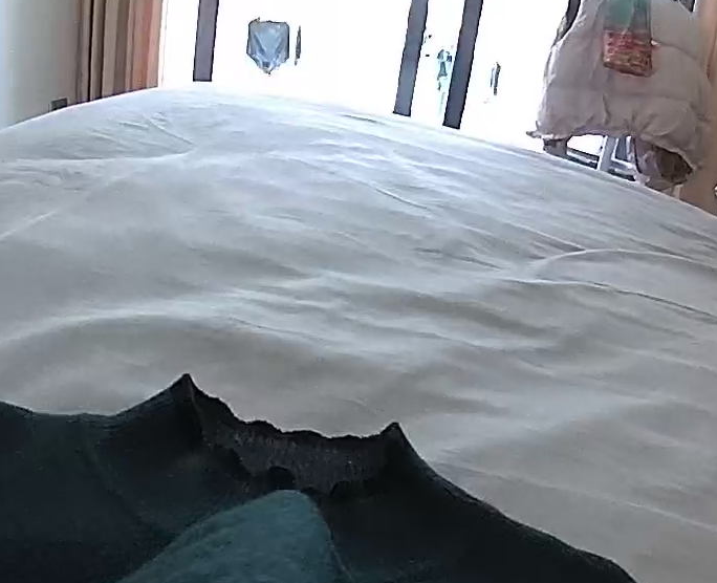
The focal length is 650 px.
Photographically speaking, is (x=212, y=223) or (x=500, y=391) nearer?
(x=500, y=391)

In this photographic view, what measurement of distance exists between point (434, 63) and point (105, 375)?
210.2 centimetres

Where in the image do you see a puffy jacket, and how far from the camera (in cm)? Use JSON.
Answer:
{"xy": [590, 99], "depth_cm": 175.2}

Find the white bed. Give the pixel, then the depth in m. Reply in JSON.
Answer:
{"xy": [284, 280], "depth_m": 0.423}

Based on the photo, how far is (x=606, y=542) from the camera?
24.5 centimetres

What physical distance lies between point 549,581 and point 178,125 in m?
0.77

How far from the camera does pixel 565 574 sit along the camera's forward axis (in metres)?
0.21

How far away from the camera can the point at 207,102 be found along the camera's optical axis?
102.8 cm

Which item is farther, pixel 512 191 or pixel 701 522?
pixel 512 191

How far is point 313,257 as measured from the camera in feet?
1.53

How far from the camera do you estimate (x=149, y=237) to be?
0.45 m

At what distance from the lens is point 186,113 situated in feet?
2.96

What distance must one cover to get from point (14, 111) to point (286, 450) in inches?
72.03

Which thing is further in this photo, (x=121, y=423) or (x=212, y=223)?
(x=212, y=223)

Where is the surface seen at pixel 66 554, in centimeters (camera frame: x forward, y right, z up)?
(17.3, -9.1, -7.9)

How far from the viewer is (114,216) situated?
1.576 feet

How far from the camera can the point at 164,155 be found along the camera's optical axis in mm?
678

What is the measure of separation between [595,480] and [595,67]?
67.47 inches

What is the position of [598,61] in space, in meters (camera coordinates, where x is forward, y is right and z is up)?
(1.702, 0.688, 0.697)
